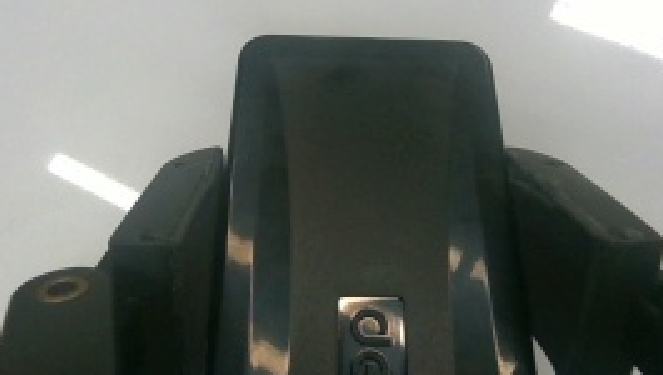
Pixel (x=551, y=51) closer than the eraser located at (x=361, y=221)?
No.
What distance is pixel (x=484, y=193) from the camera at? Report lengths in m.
Roughly 0.087 m.
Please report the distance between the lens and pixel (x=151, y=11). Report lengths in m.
Roughly 0.168 m.
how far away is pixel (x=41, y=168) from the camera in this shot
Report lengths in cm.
Roughly 14.1 cm.
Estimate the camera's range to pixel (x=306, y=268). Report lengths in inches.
Roughly 3.1 in.
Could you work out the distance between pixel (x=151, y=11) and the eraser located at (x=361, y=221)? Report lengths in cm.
Roughly 12.1 cm.
